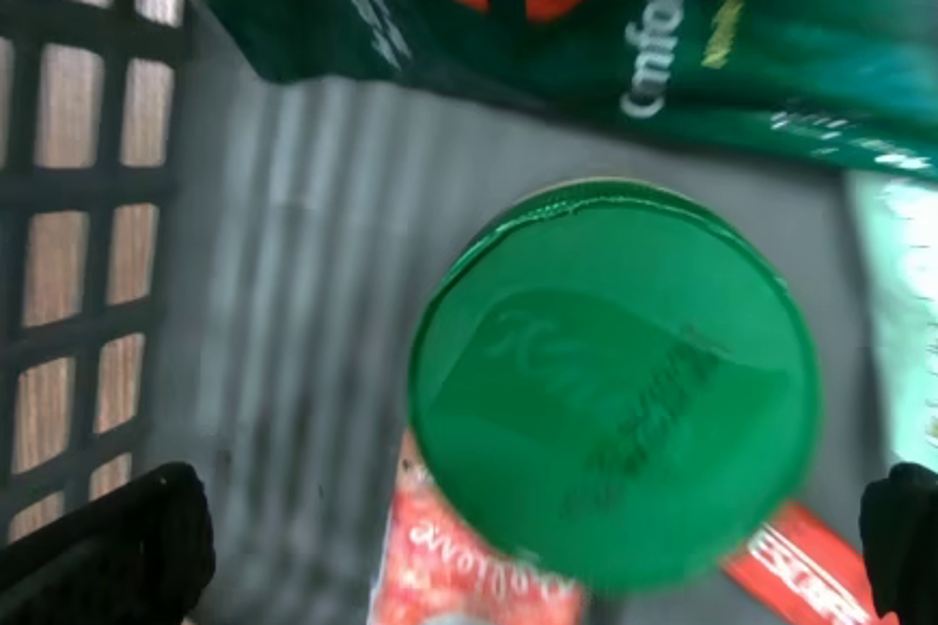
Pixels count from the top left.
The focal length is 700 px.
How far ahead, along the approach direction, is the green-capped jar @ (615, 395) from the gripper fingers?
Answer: approximately 0.018 m
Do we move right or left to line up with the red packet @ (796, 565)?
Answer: right
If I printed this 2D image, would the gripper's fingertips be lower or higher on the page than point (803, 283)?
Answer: lower
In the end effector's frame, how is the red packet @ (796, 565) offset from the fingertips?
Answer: 0.069 m right, 0.088 m down and 0.062 m forward
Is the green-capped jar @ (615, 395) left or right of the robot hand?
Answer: right
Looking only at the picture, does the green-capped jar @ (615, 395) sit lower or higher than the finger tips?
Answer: higher
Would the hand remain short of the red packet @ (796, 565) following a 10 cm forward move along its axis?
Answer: no
